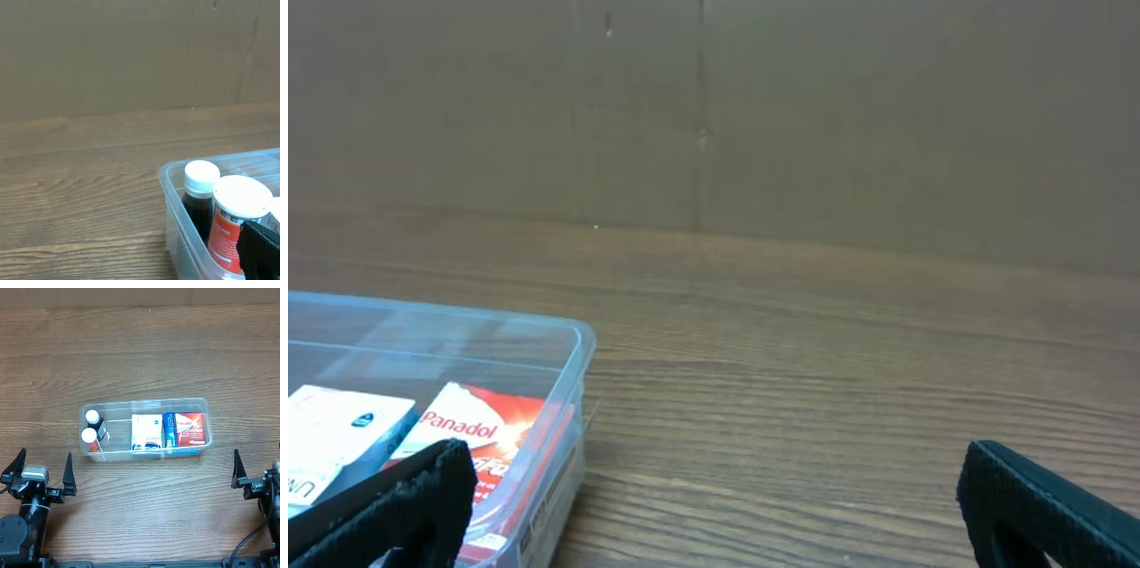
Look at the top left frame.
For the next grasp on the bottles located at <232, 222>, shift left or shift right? Right
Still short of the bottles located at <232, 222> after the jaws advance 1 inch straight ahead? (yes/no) Yes
